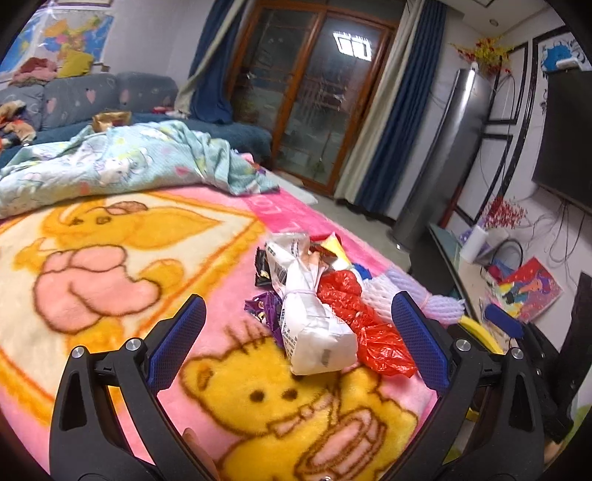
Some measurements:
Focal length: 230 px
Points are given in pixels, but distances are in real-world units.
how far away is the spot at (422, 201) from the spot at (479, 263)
About 3ft.
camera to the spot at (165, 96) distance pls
I'd estimate 7ft.
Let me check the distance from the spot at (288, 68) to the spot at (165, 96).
I get 5ft.
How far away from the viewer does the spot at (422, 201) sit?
Maybe 6ft.
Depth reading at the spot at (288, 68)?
I'd estimate 7ft.
